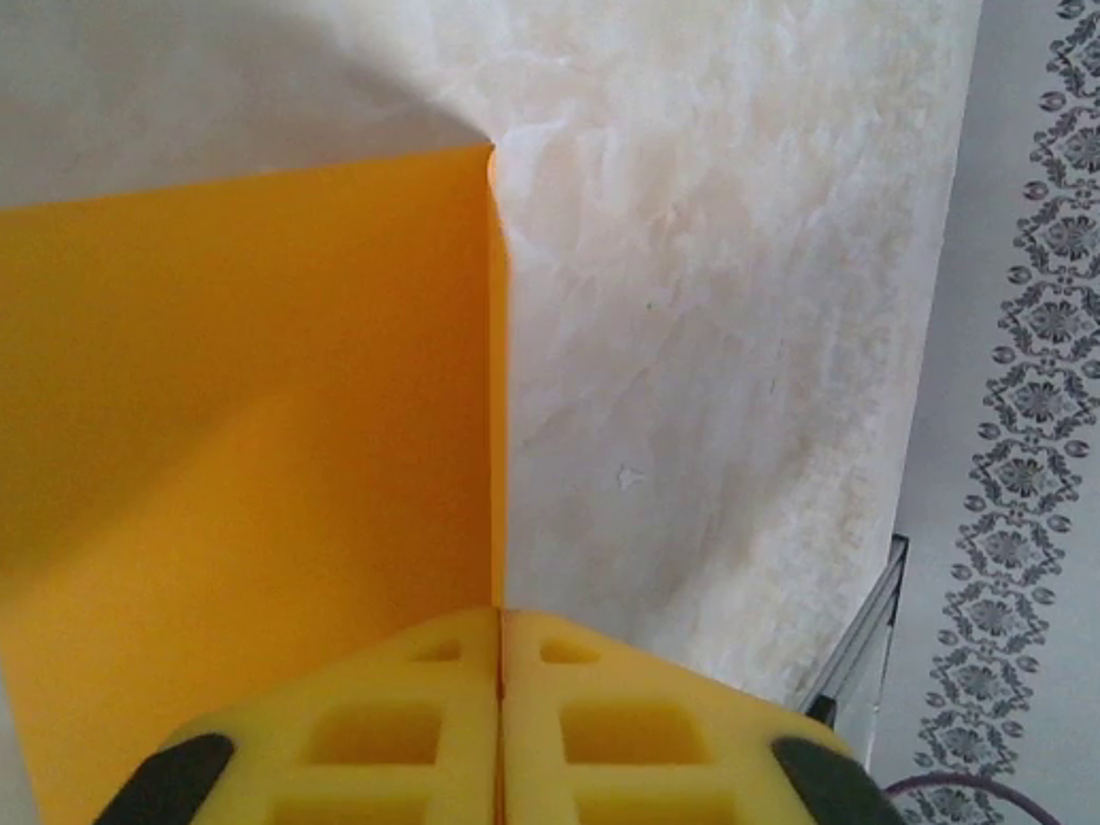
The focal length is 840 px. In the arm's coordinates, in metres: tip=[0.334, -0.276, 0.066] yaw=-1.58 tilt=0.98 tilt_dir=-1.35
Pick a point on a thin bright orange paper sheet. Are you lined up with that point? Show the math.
Thin bright orange paper sheet: pixel (222, 392)
Where the gripper would land, going straight down: (225, 531)
Offset right in the image: about 0.002 m
Offset up in the image: about 0.021 m
Image right, in the arm's axes = (cos(yaw), sin(yaw)) = (cos(-1.58), sin(-1.58)) = (-0.009, -1.000)
Image up, in the arm's axes = (-sin(yaw), cos(yaw)) = (1.000, -0.009)
Move = offset right * image right + offset up * image up = 0.002 * (-0.009, -1.000) + 0.021 * (1.000, -0.009) = (0.021, -0.002) m
Goal = tip + move = (0.334, -0.276) + (0.021, -0.002) = (0.355, -0.278) m
Length of the move = sqrt(0.021^2 + (-0.002)^2) = 0.021 m
Lined up (within 0.02 m)? 0.021 >= 0.02, so no
